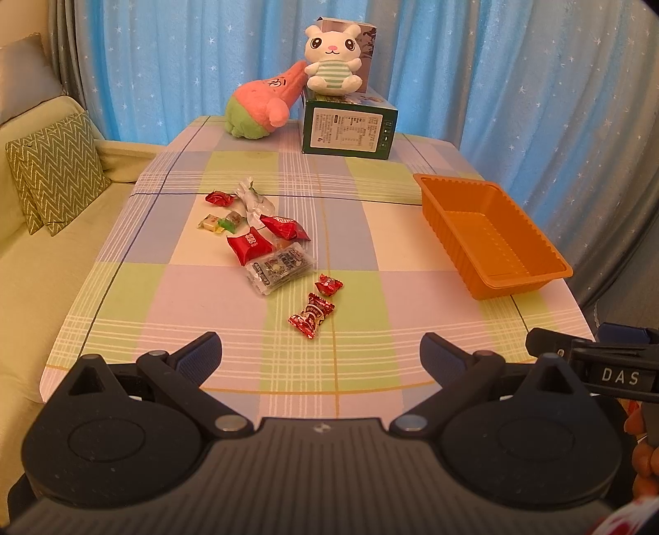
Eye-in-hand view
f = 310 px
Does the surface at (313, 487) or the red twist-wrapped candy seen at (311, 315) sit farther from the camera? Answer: the red twist-wrapped candy seen at (311, 315)
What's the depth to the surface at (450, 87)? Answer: around 78.9 centimeters
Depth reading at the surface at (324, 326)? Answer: around 35.3 centimeters
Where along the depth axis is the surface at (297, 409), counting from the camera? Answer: around 27.7 centimeters
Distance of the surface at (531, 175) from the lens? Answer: around 92.4 centimeters
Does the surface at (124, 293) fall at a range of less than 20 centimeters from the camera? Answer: nope
